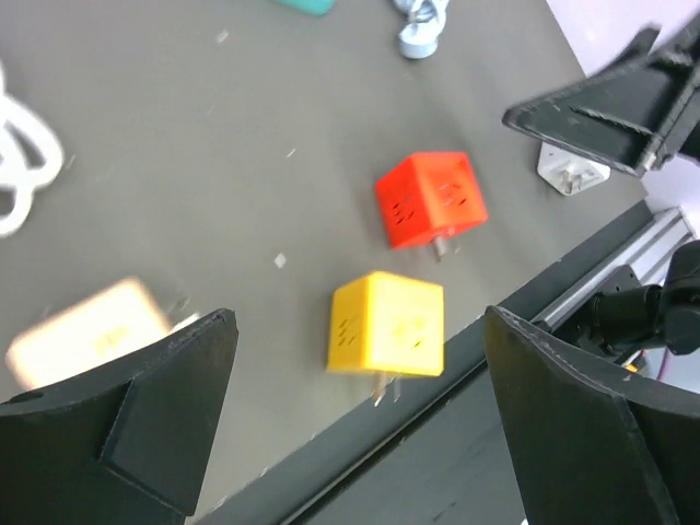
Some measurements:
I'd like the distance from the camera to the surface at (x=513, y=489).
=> 34.6 cm
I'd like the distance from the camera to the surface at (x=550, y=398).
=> 9.6 cm
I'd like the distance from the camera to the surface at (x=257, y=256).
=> 30.2 cm
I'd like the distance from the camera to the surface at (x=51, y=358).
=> 18.3 cm
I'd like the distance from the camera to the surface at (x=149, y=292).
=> 26.2 cm
